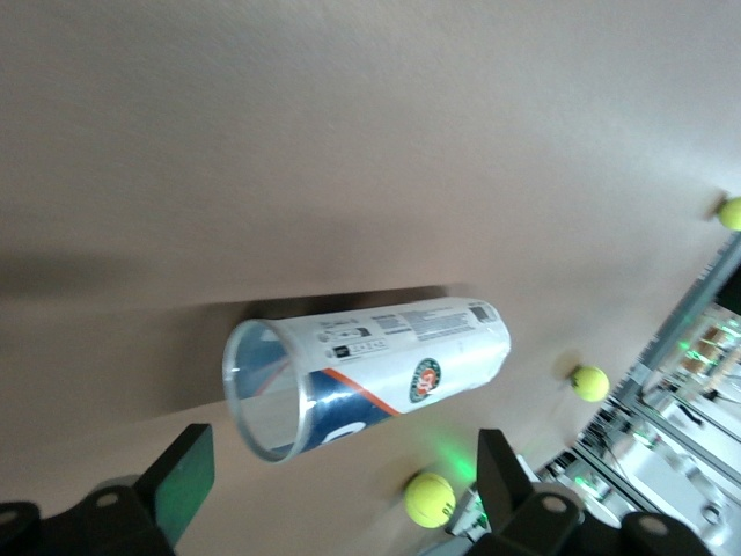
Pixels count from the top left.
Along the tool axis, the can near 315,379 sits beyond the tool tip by 61 millimeters.
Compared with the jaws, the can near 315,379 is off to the left.
